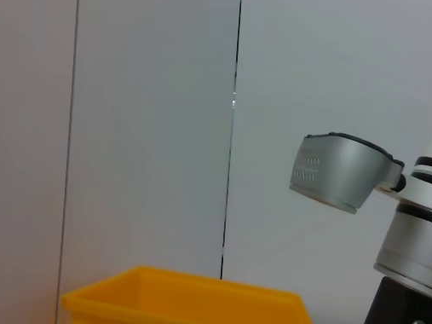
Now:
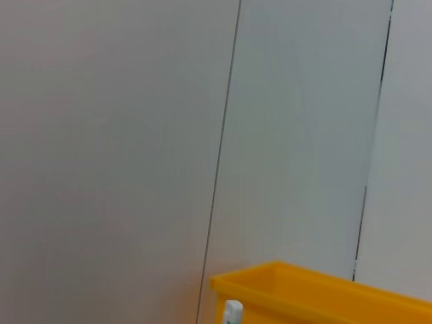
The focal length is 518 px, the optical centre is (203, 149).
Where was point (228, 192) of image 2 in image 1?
[82, 201]
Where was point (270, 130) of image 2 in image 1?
[125, 132]
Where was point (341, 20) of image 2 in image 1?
[192, 17]
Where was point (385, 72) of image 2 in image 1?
[240, 67]
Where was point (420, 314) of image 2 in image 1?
[274, 304]
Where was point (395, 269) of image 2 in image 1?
[259, 256]
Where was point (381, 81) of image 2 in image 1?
[236, 76]
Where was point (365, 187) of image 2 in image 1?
[228, 179]
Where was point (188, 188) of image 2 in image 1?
[34, 203]
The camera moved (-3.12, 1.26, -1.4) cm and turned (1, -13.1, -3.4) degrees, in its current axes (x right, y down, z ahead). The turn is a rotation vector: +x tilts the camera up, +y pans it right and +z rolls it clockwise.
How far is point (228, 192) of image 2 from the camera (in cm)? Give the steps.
Match in image 1: (82, 201)
Lens distortion: small
Without the rotation = (82, 201) rotated by (-1, 13.1, 3.4) degrees = (199, 205)
Parallax in x = 199 - 228 = -29 px
Pixels from centre = 199 - 203 = -4 px
Depth = (focal length * move right - pixels from centre * move ahead) / parallax = (518 * (-3.12) - (-4) * (-1.4)) / (-29) = (-1616.16 - 5.6) / (-29) = -1621.76 / (-29) = 55.9 cm
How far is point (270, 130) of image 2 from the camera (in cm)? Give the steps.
Match in image 1: (125, 132)
Lens distortion: small
Without the rotation = (125, 132) rotated by (-1, 13.1, 3.4) degrees = (245, 140)
Parallax in x = 245 - 270 = -25 px
Pixels from centre = 245 - 203 = 42 px
Depth = (focal length * move right - pixels from centre * move ahead) / parallax = (518 * (-3.12) - 42 * (-1.4)) / (-25) = (-1616.16 - (-58.8)) / (-25) = -1557.36 / (-25) = 62.3 cm
